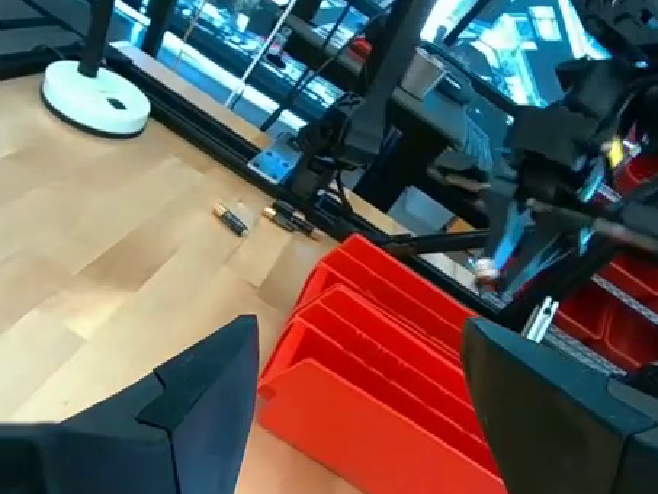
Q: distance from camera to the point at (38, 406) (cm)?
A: Estimated at 30.2 centimeters.
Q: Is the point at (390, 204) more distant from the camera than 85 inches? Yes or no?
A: No.
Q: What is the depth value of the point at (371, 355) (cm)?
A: Its depth is about 43.0 centimeters.
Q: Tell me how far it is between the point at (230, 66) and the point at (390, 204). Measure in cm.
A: 246.3 centimeters
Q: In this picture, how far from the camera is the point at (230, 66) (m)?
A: Depth: 3.111 meters.
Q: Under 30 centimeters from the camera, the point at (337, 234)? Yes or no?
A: No.
